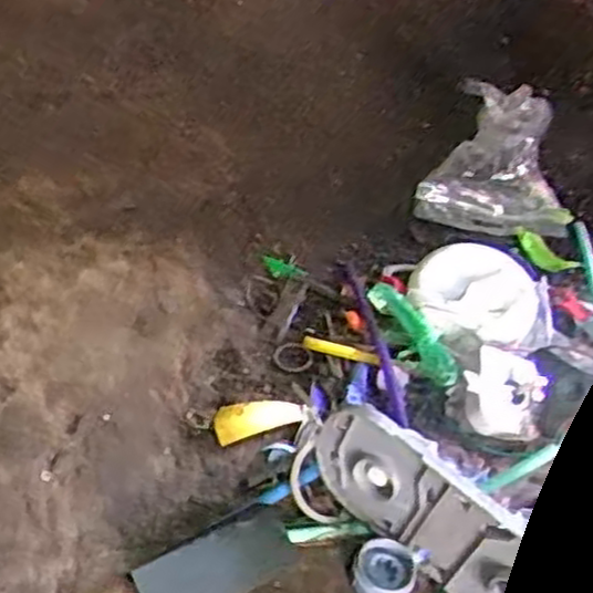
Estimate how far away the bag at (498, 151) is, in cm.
74.1
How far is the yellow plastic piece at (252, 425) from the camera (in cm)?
58.2
